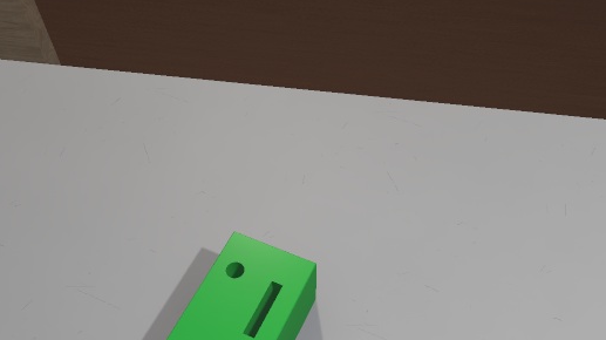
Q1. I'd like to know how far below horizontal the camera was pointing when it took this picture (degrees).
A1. 51

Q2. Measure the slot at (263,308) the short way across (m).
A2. 0.007

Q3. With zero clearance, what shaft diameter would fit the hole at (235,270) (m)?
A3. 0.010

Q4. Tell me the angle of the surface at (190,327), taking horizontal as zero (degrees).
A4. 0

